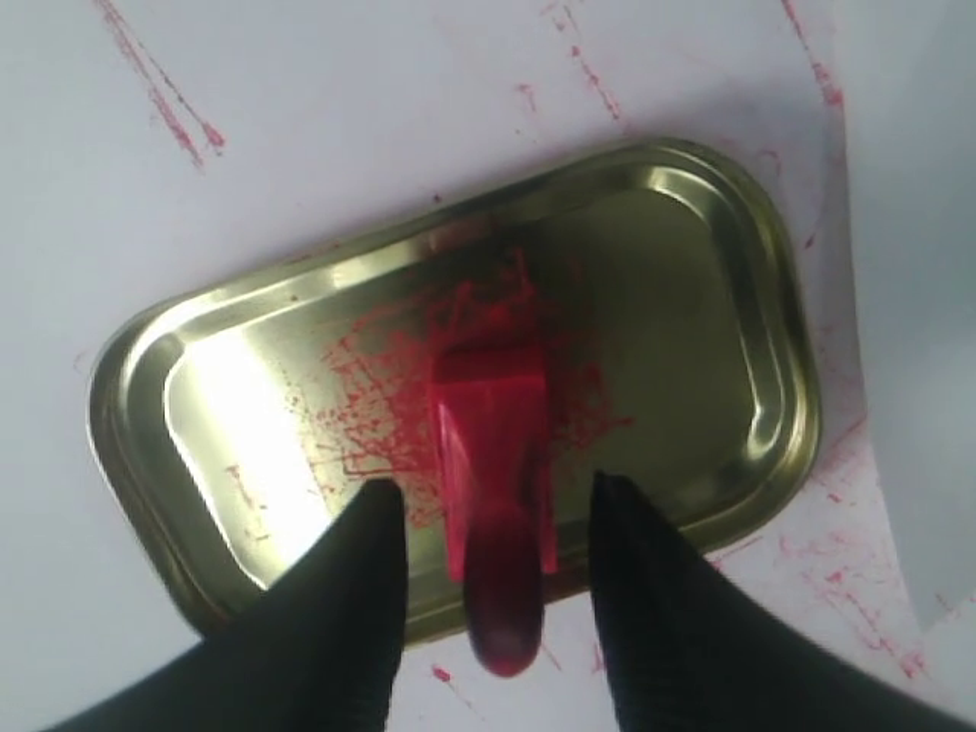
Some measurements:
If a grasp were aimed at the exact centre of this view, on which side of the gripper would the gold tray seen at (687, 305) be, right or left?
right
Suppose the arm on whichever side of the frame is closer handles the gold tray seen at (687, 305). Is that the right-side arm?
yes
